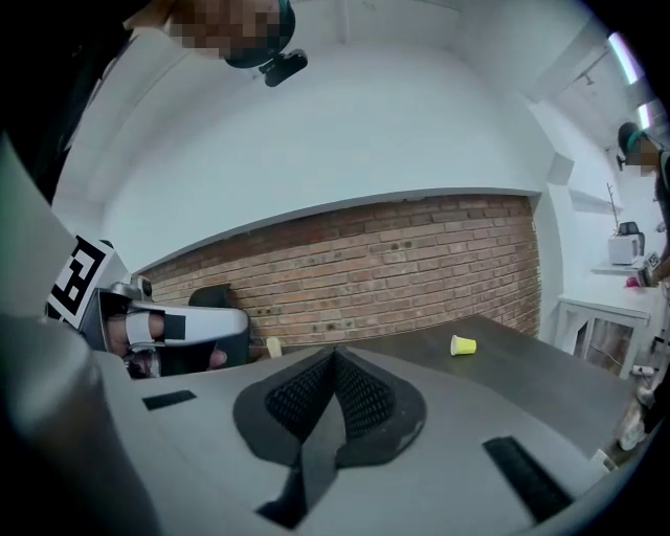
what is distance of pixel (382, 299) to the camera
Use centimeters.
74.9 cm

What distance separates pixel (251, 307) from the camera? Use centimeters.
82.7 cm

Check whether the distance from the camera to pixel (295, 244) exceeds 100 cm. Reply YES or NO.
NO

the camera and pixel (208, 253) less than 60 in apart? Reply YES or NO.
YES

